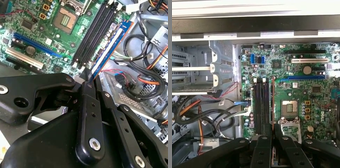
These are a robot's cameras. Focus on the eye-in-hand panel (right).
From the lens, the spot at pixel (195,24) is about 0.184 m away.
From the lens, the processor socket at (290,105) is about 0.345 m away.
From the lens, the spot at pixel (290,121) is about 0.344 m away.
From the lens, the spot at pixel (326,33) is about 0.180 m away.
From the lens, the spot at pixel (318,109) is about 0.337 m away.
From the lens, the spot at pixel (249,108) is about 0.342 m away.
